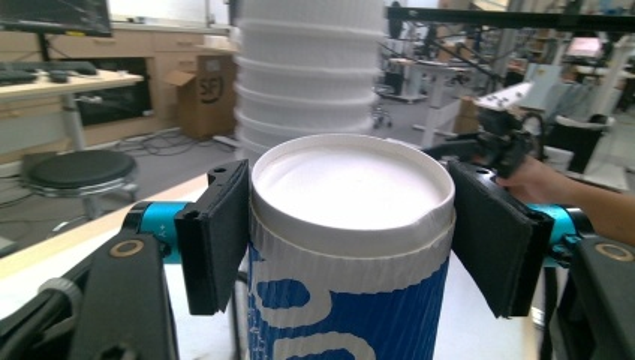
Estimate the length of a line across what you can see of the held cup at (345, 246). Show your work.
Actual size ~ 4.9 cm
Edge pixels: (252, 245), (448, 248)
Apparent size = sqrt((448 - 252)**2 + (248 - 245)**2) = 196 px
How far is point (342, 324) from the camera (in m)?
0.073
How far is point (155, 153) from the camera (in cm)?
234.7
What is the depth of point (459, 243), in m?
0.092
